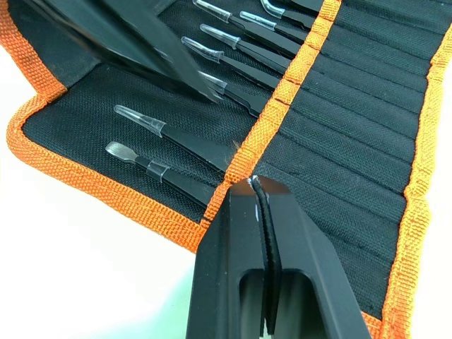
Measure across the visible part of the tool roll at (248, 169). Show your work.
Real span ≈ 15.3 cm
Endpoints: (38, 169), (432, 169)
Span in pixels = 432 − 38 = 394 px
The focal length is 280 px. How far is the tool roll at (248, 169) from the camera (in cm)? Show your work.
Depth = focal length × real span ÷ span in pixels = 280 × 15.3 ÷ 394 = 10.9 cm
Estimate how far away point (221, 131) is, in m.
0.116
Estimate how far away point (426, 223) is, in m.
0.097
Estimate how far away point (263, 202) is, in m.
0.076
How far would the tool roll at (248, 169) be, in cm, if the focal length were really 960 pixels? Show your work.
Depth = focal length × real span ÷ span in pixels = 960 × 15.3 ÷ 394 = 37.3 cm
